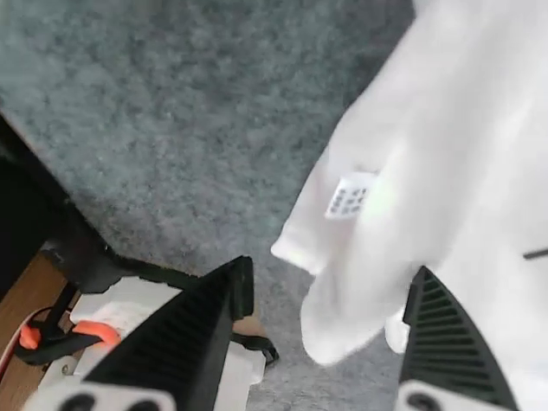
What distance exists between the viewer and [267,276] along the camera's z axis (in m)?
0.182

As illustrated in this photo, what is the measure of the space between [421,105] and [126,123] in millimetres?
94

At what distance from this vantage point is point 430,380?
0.080m

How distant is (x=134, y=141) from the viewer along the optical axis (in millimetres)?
138

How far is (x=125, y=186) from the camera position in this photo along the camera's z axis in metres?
0.155

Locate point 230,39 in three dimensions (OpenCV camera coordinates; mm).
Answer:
(-12, -45, 107)

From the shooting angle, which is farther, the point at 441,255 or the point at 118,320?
the point at 118,320

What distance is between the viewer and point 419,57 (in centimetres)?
10.2

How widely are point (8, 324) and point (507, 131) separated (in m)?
0.241

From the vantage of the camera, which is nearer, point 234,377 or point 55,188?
point 55,188

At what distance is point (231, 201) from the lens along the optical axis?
0.151 meters

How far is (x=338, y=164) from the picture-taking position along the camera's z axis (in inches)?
5.11

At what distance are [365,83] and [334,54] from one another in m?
0.012

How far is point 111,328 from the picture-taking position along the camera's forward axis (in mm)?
206

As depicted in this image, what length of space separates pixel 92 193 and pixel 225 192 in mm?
57

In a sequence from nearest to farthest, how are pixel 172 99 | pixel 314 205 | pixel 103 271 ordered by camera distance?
1. pixel 172 99
2. pixel 314 205
3. pixel 103 271

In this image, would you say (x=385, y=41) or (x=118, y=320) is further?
(x=118, y=320)

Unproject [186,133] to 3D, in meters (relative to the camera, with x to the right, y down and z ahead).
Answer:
(-0.029, -0.024, 0.132)

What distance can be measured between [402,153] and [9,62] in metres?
0.127

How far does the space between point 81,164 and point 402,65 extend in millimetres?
119

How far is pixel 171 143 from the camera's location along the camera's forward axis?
5.36 inches

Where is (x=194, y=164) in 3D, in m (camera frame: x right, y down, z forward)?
(-0.029, -0.015, 0.141)

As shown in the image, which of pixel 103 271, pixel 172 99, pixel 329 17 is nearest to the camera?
pixel 329 17
